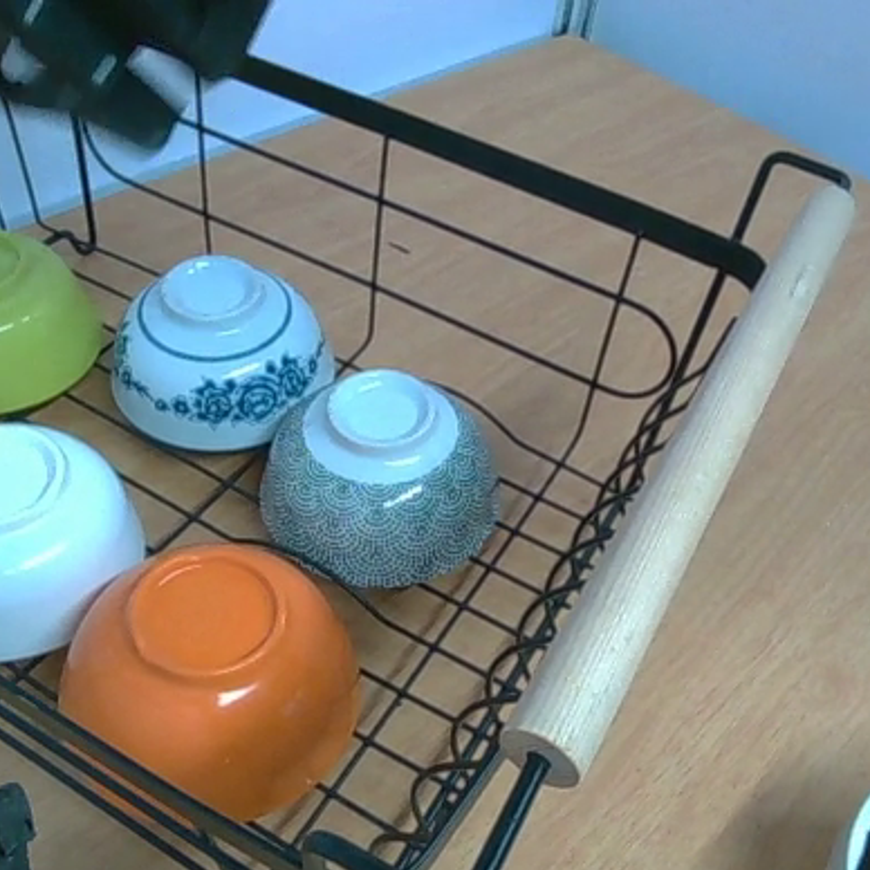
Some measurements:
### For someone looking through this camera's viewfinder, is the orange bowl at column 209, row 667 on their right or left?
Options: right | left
left

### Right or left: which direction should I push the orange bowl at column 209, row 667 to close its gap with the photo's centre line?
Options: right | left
right

